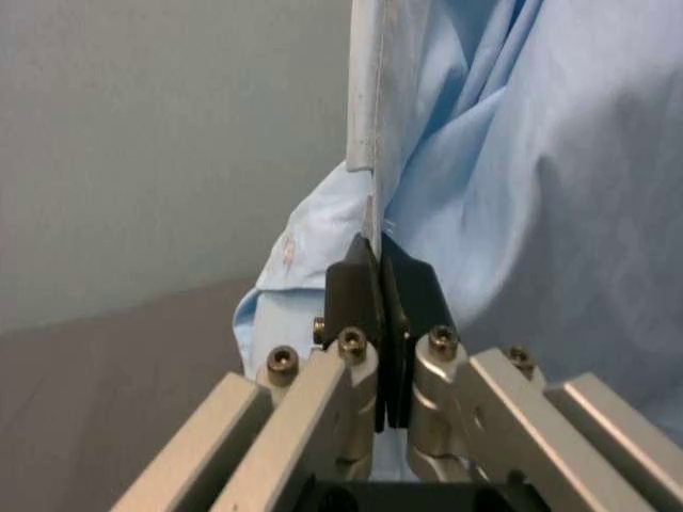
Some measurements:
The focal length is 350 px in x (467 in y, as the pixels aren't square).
Prompt: Estimate how far from the lens the surface at column 280, row 40 is.
Response: 20.1 inches

Prompt: distance from camera to the surface at column 138, row 260?
Response: 19.7 inches

Prompt: Check: the surface at column 209, row 67 nearer than 11 inches to camera? Reply YES or NO.
Response: NO

Prompt: The surface at column 285, row 56 further away than the surface at column 132, row 32? Reply YES or NO.
Response: YES

